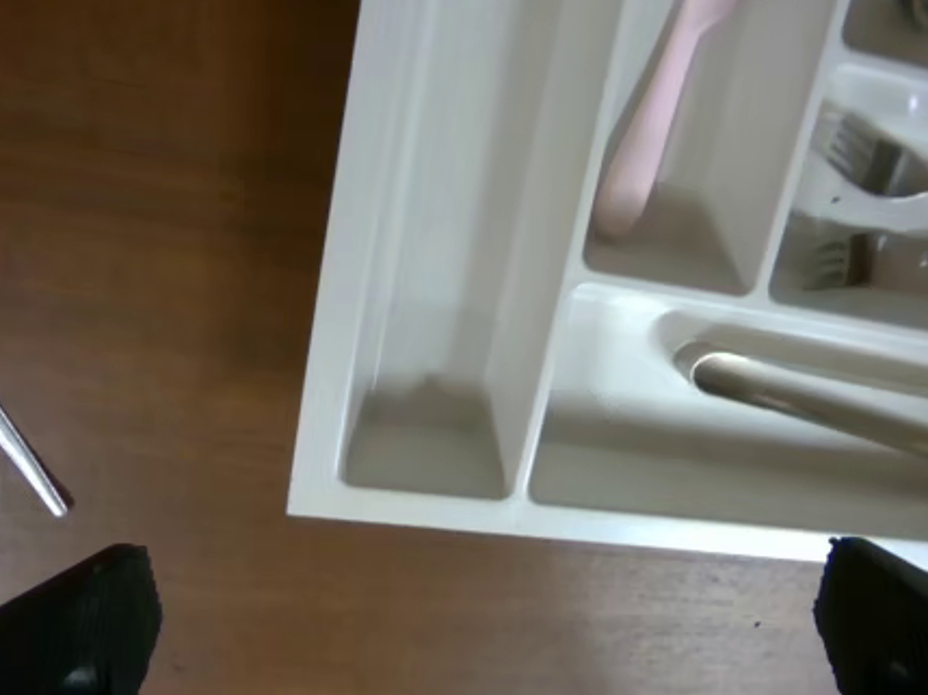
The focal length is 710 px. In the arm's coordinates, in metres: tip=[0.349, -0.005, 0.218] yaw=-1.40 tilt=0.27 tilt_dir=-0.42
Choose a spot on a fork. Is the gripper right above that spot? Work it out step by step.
Fork: pixel (883, 167)
Spot straight below the gripper: (412, 290)
Error right in the picture ≈ 0.221 m
Error up in the picture ≈ 0.057 m
Picture right, in the arm's axes = (cos(yaw), sin(yaw)) = (cos(-1.40), sin(-1.40)) = (0.170, -0.985)
Picture up, in the arm's axes = (-sin(yaw), cos(yaw)) = (0.985, 0.170)
Move = error right × picture right + error up × picture up = 0.221 × (0.170, -0.985) + 0.057 × (0.985, 0.170) = (0.094, -0.208) m
Goal = tip + move = (0.349, -0.005) + (0.094, -0.208) = (0.443, -0.213) m
Distance to move = √(0.094² + (-0.208)²) = 0.228 m
Lined up (within 0.02 m)? 0.228 ≥ 0.02, so no
